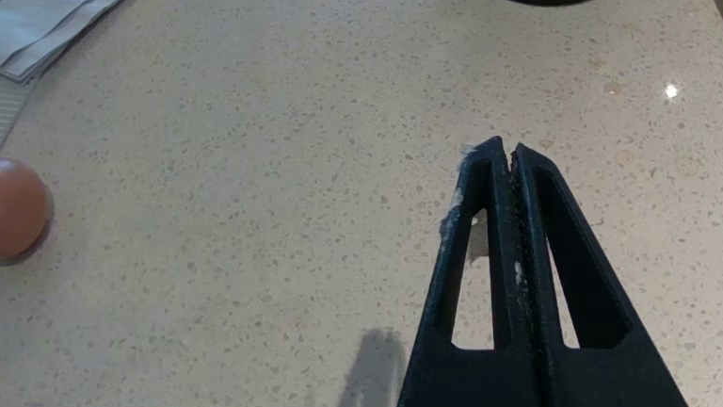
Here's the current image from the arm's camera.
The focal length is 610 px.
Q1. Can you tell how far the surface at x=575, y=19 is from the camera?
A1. 41.1cm

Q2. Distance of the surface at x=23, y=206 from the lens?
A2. 37.4cm

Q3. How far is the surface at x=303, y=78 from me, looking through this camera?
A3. 41.9cm

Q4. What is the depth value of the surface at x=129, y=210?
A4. 39.0cm

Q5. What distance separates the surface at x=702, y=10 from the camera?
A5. 40.0cm

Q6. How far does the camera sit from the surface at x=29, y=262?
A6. 38.3cm

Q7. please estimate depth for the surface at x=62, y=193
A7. 40.5cm

